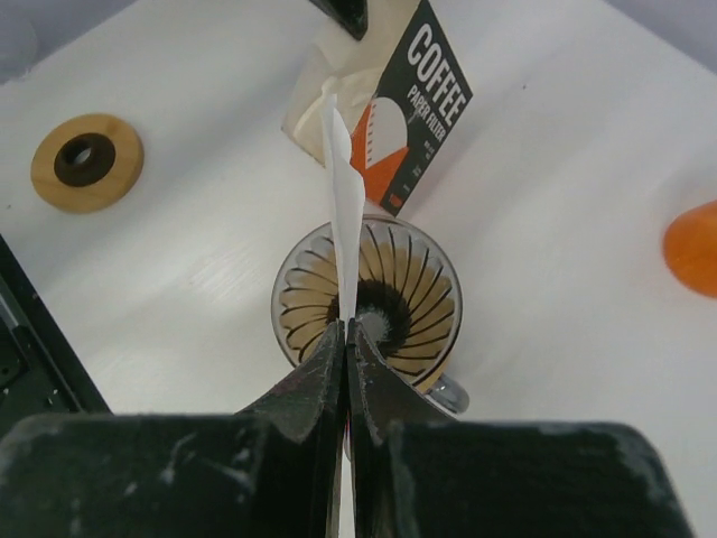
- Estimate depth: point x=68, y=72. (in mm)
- approximately 533 mm
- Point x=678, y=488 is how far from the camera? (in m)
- approximately 0.35 m
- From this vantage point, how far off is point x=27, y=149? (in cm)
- approximately 50 cm
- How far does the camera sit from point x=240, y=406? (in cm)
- approximately 39 cm
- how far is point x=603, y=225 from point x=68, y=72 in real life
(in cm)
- approximately 64 cm
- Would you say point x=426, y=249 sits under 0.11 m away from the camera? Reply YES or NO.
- NO
